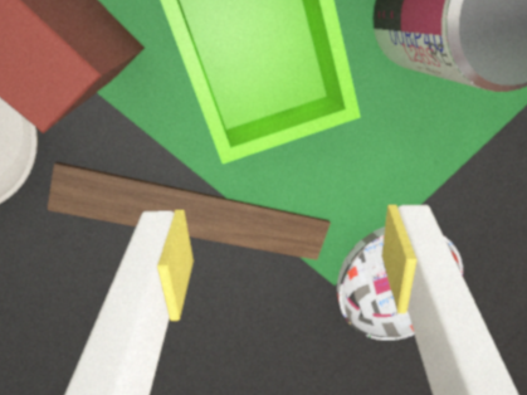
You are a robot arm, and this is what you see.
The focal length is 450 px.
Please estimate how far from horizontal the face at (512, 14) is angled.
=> About 0 degrees.
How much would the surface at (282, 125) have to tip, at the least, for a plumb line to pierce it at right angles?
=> About 89 degrees.
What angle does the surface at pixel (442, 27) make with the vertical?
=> About 2 degrees.
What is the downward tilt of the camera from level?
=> About 66 degrees.
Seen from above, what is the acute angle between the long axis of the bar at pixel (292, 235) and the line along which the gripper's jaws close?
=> About 18 degrees.
